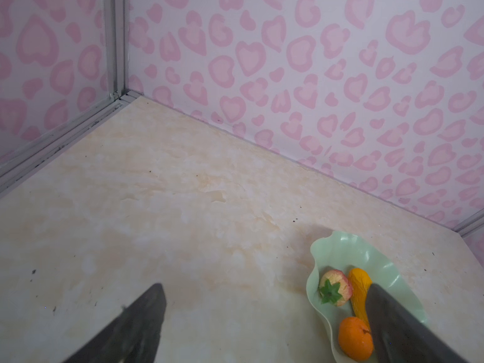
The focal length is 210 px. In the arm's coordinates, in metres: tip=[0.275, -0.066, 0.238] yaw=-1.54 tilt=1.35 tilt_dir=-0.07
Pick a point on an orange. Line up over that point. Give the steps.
Orange: at (355, 338)
Going straight down, the gripper lands: below the image
Gap right in the image: about 0.228 m
Gap up in the image: about 0.050 m
Image right, in the arm's axes = (cos(yaw), sin(yaw)) = (cos(-1.54), sin(-1.54)) = (0.031, -1.000)
Image up, in the arm's axes = (-sin(yaw), cos(yaw)) = (1.000, 0.031)
Move = gap right * image right + gap up * image up = 0.228 * (0.031, -1.000) + 0.050 * (1.000, 0.031) = (0.057, -0.226) m
Goal = tip + move = (0.275, -0.066) + (0.057, -0.226) = (0.332, -0.292) m
Distance to move = sqrt(0.057^2 + (-0.226)^2) = 0.233 m
Lined up to begin with (within 0.02 m)? 0.233 >= 0.02, so no
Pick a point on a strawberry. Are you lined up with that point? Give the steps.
Strawberry: at (334, 287)
Going straight down, the gripper lands: below the image
Gap right in the image: about 0.206 m
Gap up in the image: about 0.110 m
Image right, in the arm's axes = (cos(yaw), sin(yaw)) = (cos(-1.54), sin(-1.54)) = (0.031, -1.000)
Image up, in the arm's axes = (-sin(yaw), cos(yaw)) = (1.000, 0.031)
Move = gap right * image right + gap up * image up = 0.206 * (0.031, -1.000) + 0.110 * (1.000, 0.031) = (0.116, -0.203) m
Goal = tip + move = (0.275, -0.066) + (0.116, -0.203) = (0.391, -0.269) m
Distance to move = sqrt(0.116^2 + (-0.203)^2) = 0.234 m
Lined up (within 0.02 m)? 0.234 >= 0.02, so no
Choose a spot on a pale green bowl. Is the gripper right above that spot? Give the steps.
Pale green bowl: at (338, 245)
Going straight down, the gripper lands: below the image
Gap right in the image: about 0.234 m
Gap up in the image: about 0.185 m
Image right, in the arm's axes = (cos(yaw), sin(yaw)) = (cos(-1.54), sin(-1.54)) = (0.031, -1.000)
Image up, in the arm's axes = (-sin(yaw), cos(yaw)) = (1.000, 0.031)
Move = gap right * image right + gap up * image up = 0.234 * (0.031, -1.000) + 0.185 * (1.000, 0.031) = (0.192, -0.228) m
Goal = tip + move = (0.275, -0.066) + (0.192, -0.228) = (0.467, -0.294) m
Distance to move = sqrt(0.192^2 + (-0.228)^2) = 0.298 m
Lined up (within 0.02 m)? 0.298 >= 0.02, so no
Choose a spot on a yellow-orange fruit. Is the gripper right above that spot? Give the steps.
Yellow-orange fruit: at (358, 287)
Going straight down, the gripper lands: below the image
Gap right in the image: about 0.263 m
Gap up in the image: about 0.121 m
Image right, in the arm's axes = (cos(yaw), sin(yaw)) = (cos(-1.54), sin(-1.54)) = (0.031, -1.000)
Image up, in the arm's axes = (-sin(yaw), cos(yaw)) = (1.000, 0.031)
Move = gap right * image right + gap up * image up = 0.263 * (0.031, -1.000) + 0.121 * (1.000, 0.031) = (0.129, -0.259) m
Goal = tip + move = (0.275, -0.066) + (0.129, -0.259) = (0.404, -0.325) m
Distance to move = sqrt(0.129^2 + (-0.259)^2) = 0.289 m
Lined up (within 0.02 m)? 0.289 >= 0.02, so no
